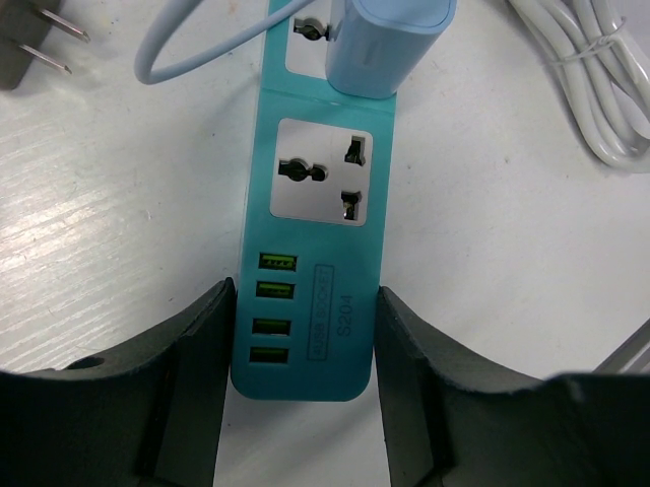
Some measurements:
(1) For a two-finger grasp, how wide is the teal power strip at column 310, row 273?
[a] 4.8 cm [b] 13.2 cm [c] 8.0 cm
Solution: [a] 4.8 cm
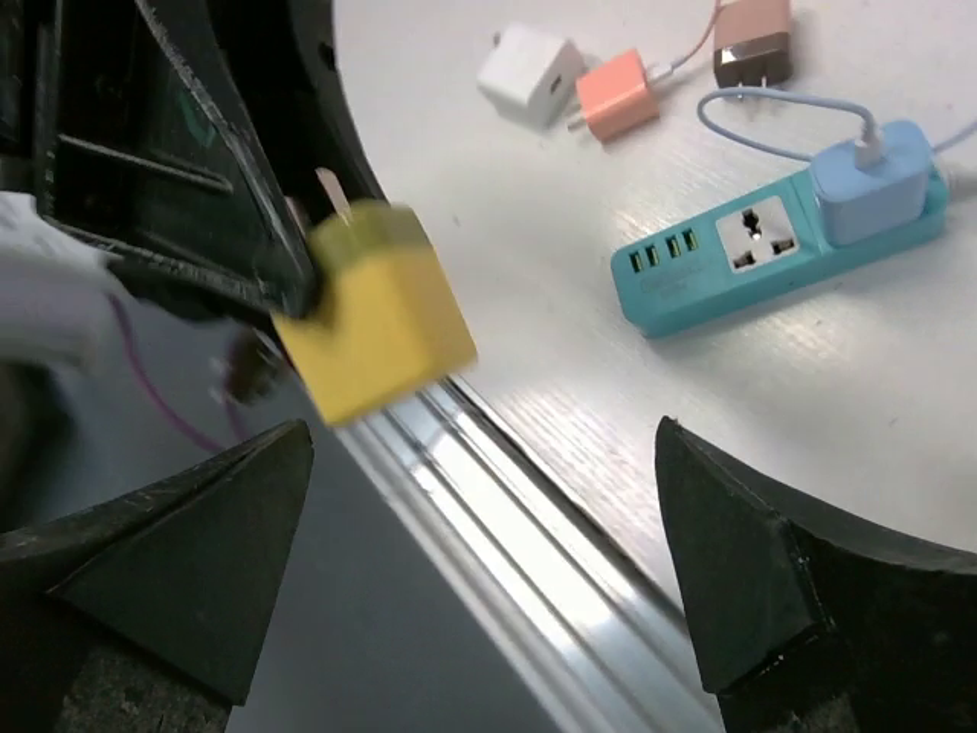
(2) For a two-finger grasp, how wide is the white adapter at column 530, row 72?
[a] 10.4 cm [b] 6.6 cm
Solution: [b] 6.6 cm
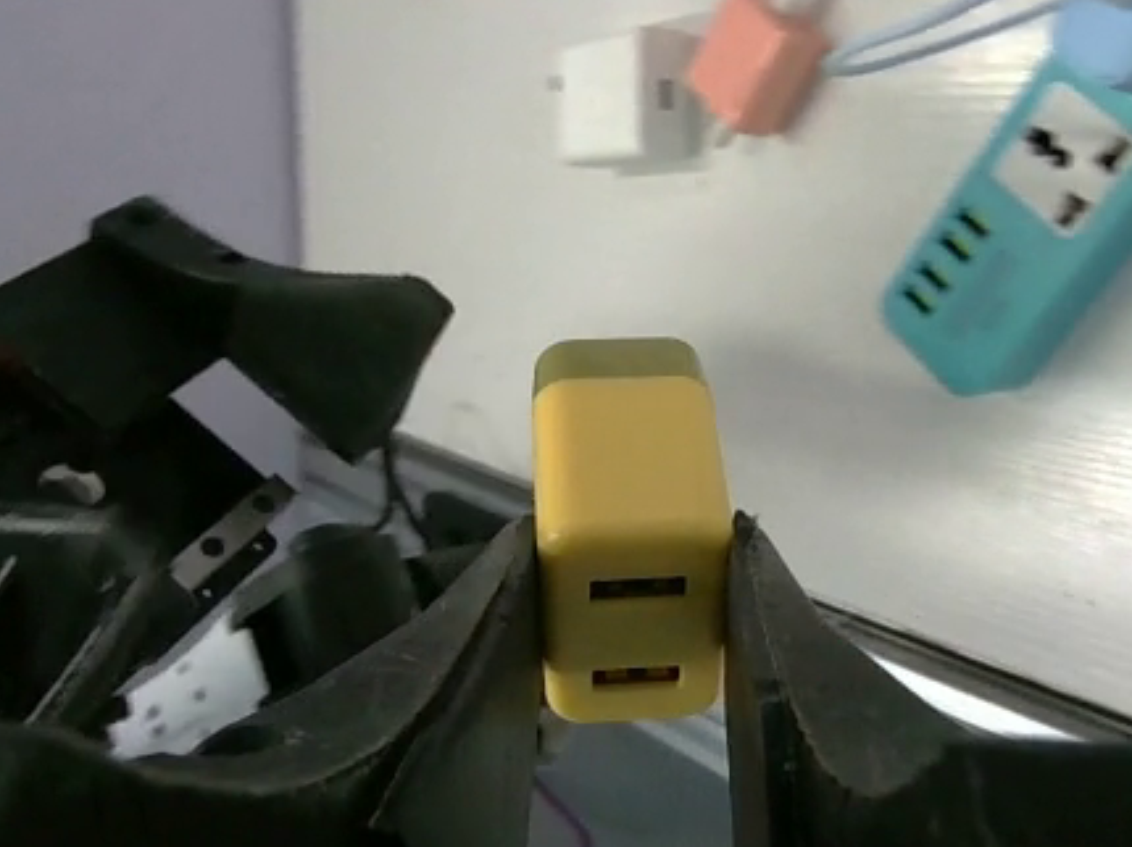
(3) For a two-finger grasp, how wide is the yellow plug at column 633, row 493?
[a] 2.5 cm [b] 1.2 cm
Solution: [a] 2.5 cm
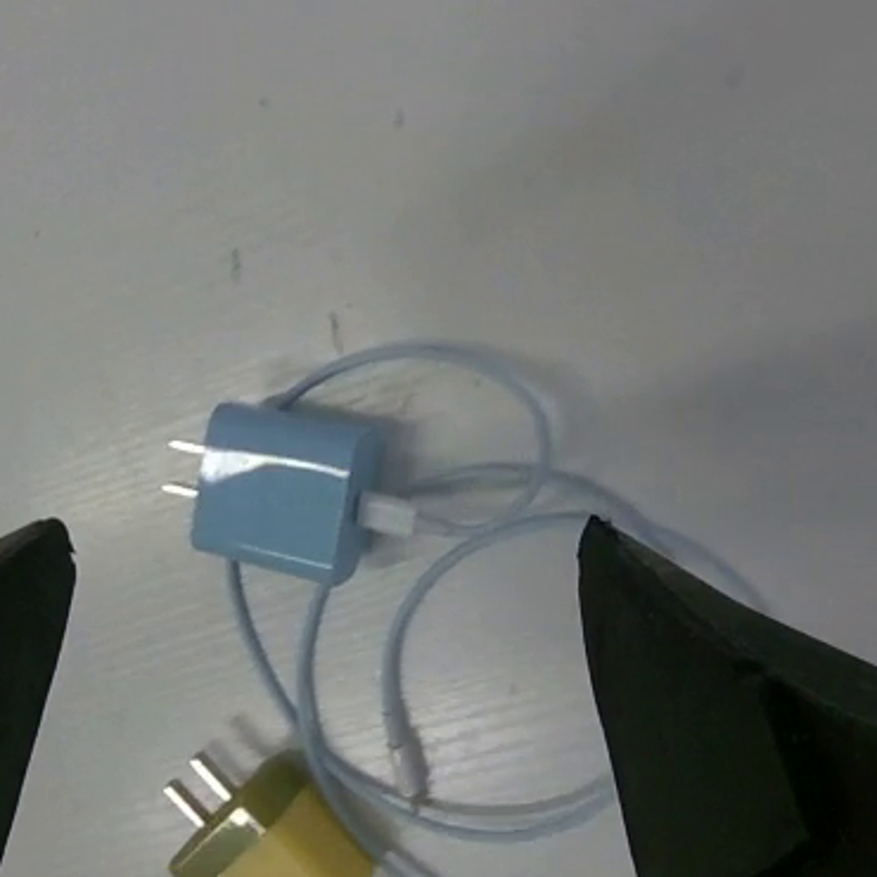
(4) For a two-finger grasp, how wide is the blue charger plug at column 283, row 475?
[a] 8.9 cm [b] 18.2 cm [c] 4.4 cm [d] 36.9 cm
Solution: [c] 4.4 cm
